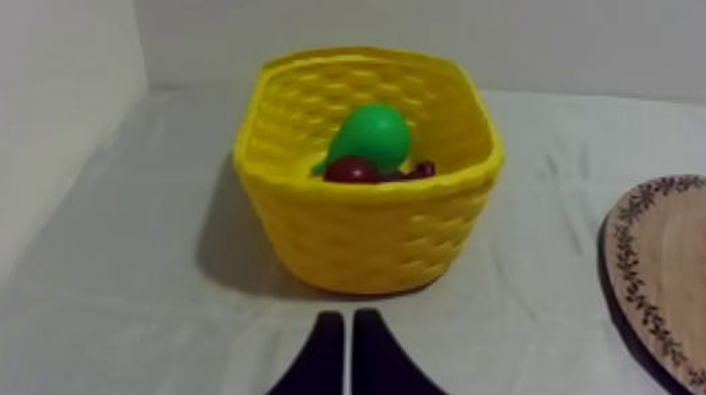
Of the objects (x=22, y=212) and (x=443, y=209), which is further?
(x=22, y=212)

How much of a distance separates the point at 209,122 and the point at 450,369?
42.7 centimetres

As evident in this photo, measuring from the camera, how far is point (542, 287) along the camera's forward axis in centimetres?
38.3

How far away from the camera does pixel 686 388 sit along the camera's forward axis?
287 mm

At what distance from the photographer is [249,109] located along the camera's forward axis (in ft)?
1.35

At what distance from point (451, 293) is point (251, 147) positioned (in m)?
0.18

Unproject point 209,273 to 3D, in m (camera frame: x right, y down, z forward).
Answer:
(-0.116, 0.062, 0.412)

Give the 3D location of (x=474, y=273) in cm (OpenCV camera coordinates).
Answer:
(9.5, 5.9, 40.1)

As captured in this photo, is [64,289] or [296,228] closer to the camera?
[296,228]

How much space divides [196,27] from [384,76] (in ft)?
1.03

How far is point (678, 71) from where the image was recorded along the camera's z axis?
63.3cm

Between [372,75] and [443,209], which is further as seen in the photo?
[372,75]

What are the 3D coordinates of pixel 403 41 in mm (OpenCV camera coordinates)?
(67, -202, 658)

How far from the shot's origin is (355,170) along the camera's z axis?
1.372 ft

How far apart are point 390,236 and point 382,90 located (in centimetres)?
21.5

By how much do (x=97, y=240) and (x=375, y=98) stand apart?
0.990ft

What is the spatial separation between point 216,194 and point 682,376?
1.416 ft

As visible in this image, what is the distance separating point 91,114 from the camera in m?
0.56

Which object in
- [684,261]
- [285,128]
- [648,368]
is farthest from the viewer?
[285,128]

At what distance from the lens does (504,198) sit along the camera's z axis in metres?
0.48

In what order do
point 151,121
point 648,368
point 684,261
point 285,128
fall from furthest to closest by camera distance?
point 151,121 → point 285,128 → point 684,261 → point 648,368

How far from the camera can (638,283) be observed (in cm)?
36.7

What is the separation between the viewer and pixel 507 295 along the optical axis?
0.38 meters
